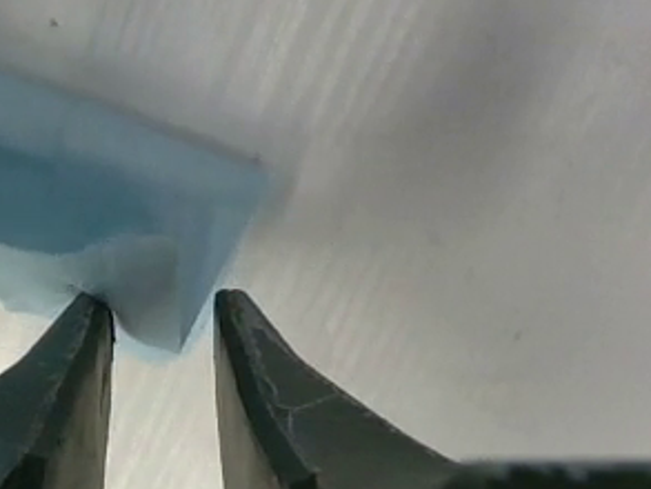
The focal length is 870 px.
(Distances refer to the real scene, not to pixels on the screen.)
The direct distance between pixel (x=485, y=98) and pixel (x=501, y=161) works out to 0.01 meters.
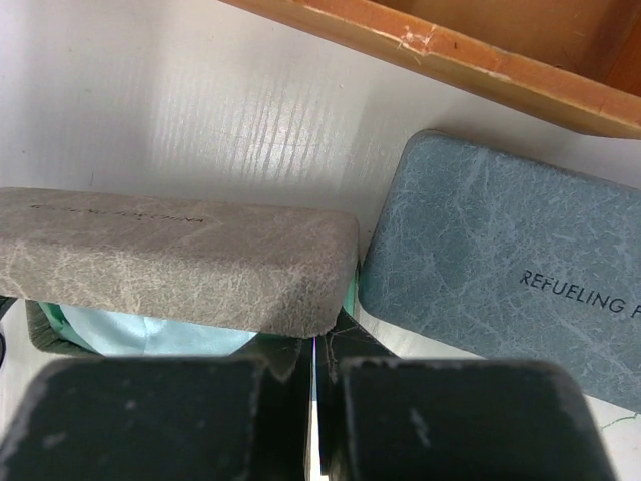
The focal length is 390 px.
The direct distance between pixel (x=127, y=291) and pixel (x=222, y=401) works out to 0.09 meters.
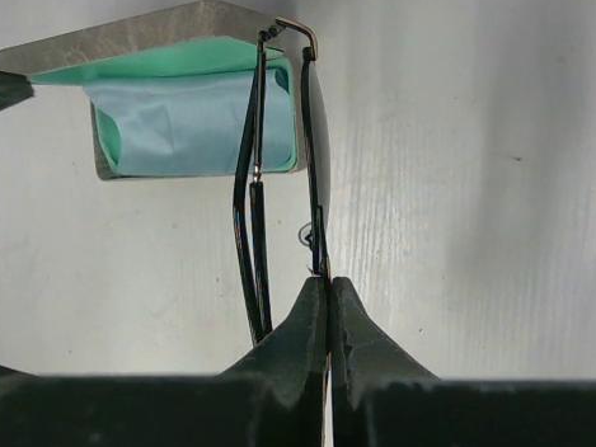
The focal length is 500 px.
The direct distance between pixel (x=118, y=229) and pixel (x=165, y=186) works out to 0.06 meters.
